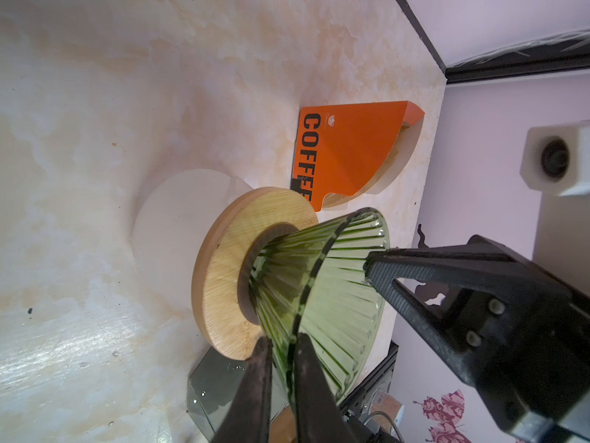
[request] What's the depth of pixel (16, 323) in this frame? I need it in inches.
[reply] 5.7 in
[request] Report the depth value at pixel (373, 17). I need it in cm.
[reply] 33.9 cm
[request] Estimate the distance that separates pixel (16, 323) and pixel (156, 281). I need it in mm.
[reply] 80 mm
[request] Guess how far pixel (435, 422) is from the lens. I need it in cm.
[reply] 73.4 cm
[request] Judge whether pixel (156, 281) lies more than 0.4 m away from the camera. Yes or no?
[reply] no
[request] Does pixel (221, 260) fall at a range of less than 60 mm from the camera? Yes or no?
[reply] no
